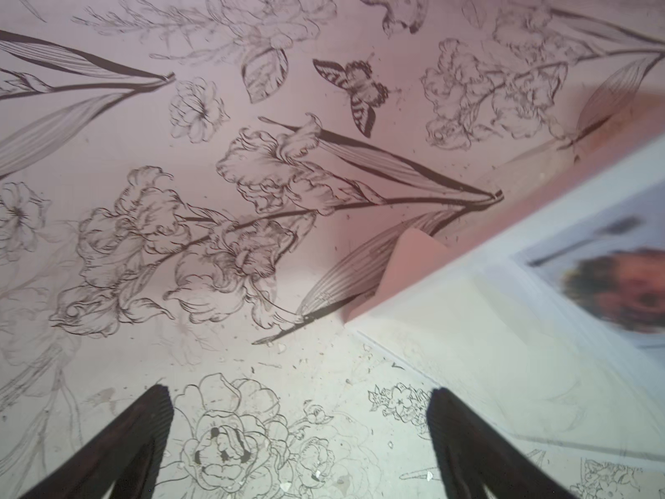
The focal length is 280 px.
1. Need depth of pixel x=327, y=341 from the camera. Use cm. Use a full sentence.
From the viewpoint of this photo, pixel x=327, y=341 is 23.7 centimeters away.
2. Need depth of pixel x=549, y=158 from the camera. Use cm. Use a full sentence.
From the viewpoint of this photo, pixel x=549, y=158 is 32.1 centimeters away.
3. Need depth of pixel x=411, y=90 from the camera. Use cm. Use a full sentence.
From the viewpoint of this photo, pixel x=411, y=90 is 30.5 centimeters away.
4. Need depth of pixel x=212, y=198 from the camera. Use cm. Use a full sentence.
From the viewpoint of this photo, pixel x=212, y=198 is 24.0 centimeters away.
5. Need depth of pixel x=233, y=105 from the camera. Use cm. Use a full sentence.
From the viewpoint of this photo, pixel x=233, y=105 is 26.2 centimeters away.
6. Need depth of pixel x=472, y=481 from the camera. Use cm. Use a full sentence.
From the viewpoint of this photo, pixel x=472, y=481 is 8.4 centimeters away.
